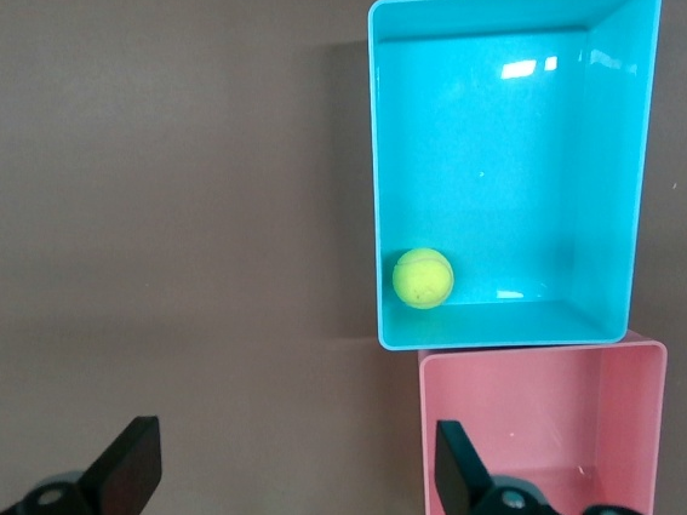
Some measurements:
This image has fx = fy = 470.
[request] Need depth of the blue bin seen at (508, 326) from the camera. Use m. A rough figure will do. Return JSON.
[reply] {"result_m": 0.50}
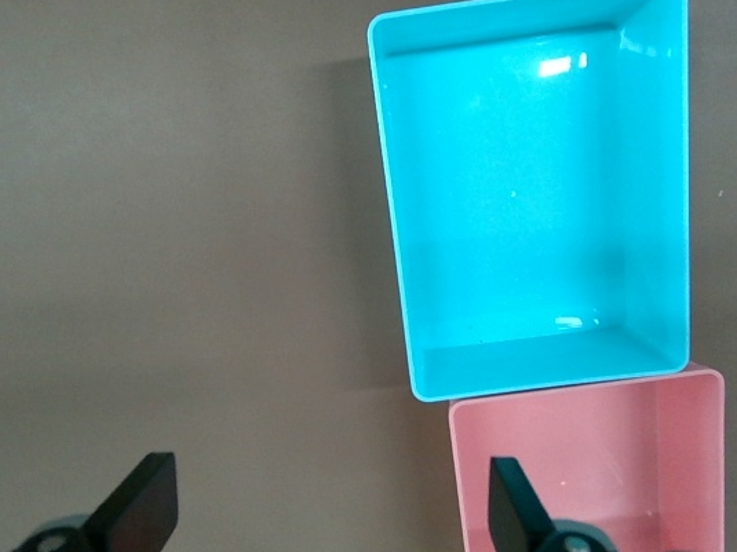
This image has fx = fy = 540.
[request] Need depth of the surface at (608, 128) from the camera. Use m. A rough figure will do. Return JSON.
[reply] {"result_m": 0.51}
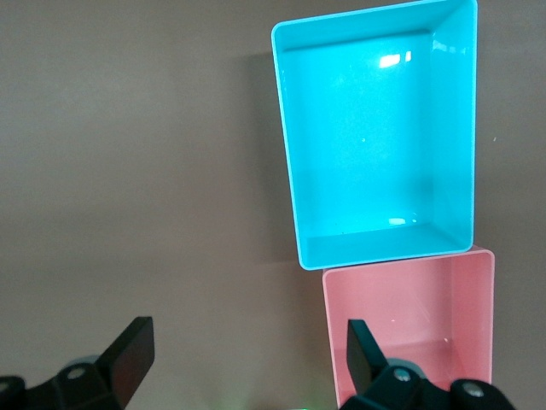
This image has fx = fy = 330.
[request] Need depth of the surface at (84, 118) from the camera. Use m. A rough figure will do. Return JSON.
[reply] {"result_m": 0.52}
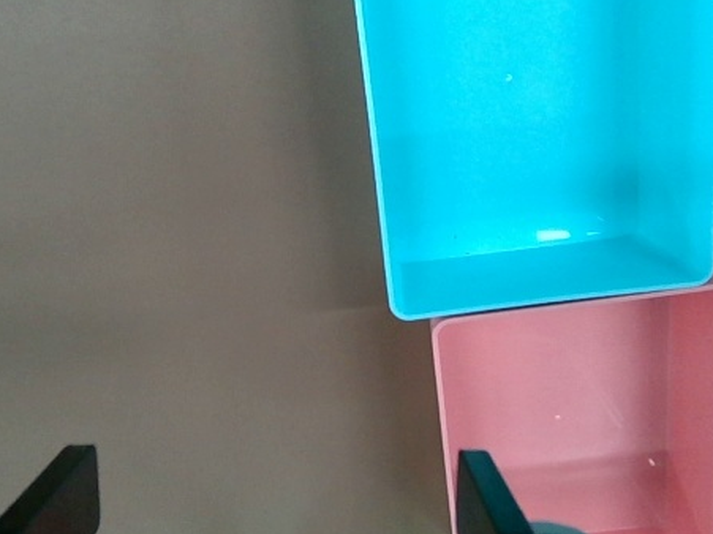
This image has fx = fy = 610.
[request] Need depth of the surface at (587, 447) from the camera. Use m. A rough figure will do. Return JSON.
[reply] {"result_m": 0.63}
